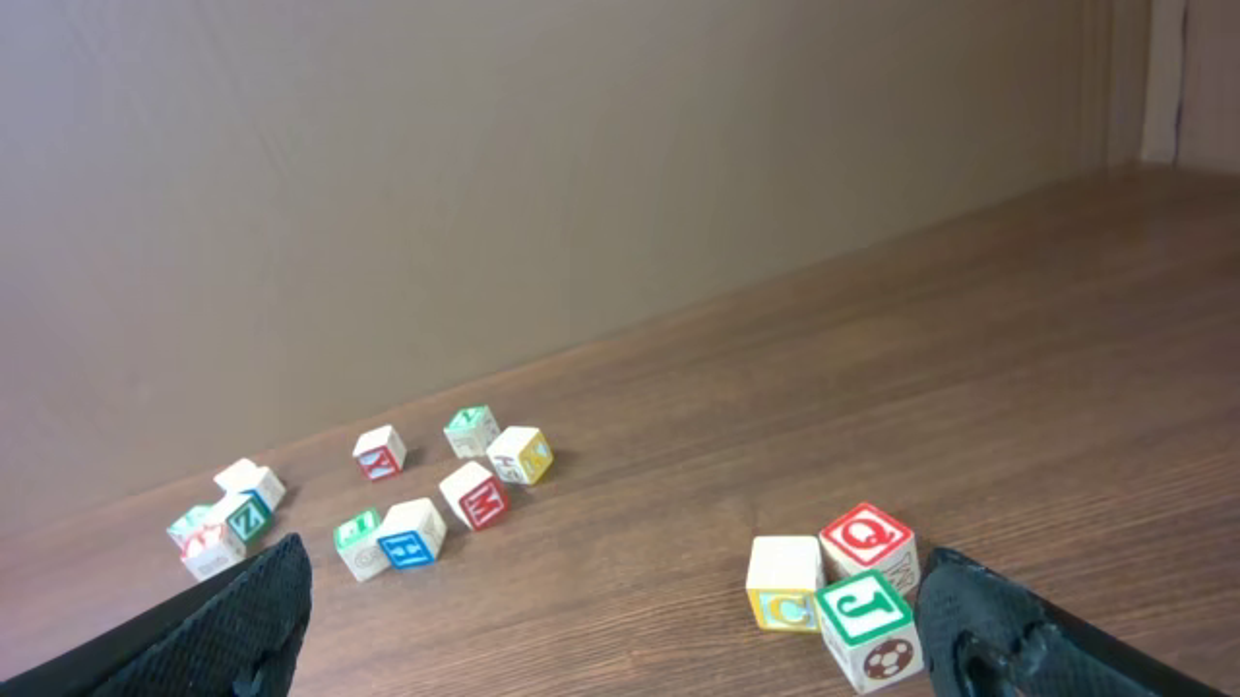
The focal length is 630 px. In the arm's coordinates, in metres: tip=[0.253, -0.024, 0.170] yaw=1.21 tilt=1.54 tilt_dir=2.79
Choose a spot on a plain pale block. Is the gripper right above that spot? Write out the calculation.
Plain pale block: pixel (785, 579)
Spot straight below the gripper: below the image
Gap right in the image ~ 0.029 m
Gap up in the image ~ 0.132 m
Image right, in the arm's axes = (cos(yaw), sin(yaw)) = (cos(1.21), sin(1.21)) = (0.353, 0.936)
Image up, in the arm's axes = (-sin(yaw), cos(yaw)) = (-0.936, 0.353)
Move = gap right * image right + gap up * image up = 0.029 * (0.353, 0.936) + 0.132 * (-0.936, 0.353) = (-0.113, 0.074) m
Target = tip + move = (0.253, -0.024) + (-0.113, 0.074) = (0.140, 0.050) m
Length of the move = sqrt((-0.113)**2 + 0.074**2) = 0.135 m
Lined up (within 0.02 m)? 0.135 >= 0.02, so no
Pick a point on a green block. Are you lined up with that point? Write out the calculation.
Green block: pixel (863, 606)
Spot straight below the gripper: below the image
Gap right in the image ~ 0.056 m
Gap up in the image ~ 0.110 m
Image right, in the arm's axes = (cos(yaw), sin(yaw)) = (cos(1.21), sin(1.21)) = (0.353, 0.936)
Image up, in the arm's axes = (-sin(yaw), cos(yaw)) = (-0.936, 0.353)
Move = gap right * image right + gap up * image up = 0.056 * (0.353, 0.936) + 0.110 * (-0.936, 0.353) = (-0.083, 0.091) m
Target = tip + move = (0.253, -0.024) + (-0.083, 0.091) = (0.170, 0.067) m
Length of the move = sqrt((-0.083)**2 + 0.091**2) = 0.123 m
Lined up (within 0.02 m)? 0.123 >= 0.02, so no
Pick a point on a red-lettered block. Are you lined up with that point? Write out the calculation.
Red-lettered block: pixel (867, 541)
Spot straight below the gripper: below the image
Gap right in the image ~ 0.069 m
Gap up in the image ~ 0.143 m
Image right, in the arm's axes = (cos(yaw), sin(yaw)) = (cos(1.21), sin(1.21)) = (0.353, 0.936)
Image up, in the arm's axes = (-sin(yaw), cos(yaw)) = (-0.936, 0.353)
Move = gap right * image right + gap up * image up = 0.069 * (0.353, 0.936) + 0.143 * (-0.936, 0.353) = (-0.109, 0.115) m
Target = tip + move = (0.253, -0.024) + (-0.109, 0.115) = (0.144, 0.091) m
Length of the move = sqrt((-0.109)**2 + 0.115**2) = 0.158 m
Lined up (within 0.02 m)? 0.158 >= 0.02, so no
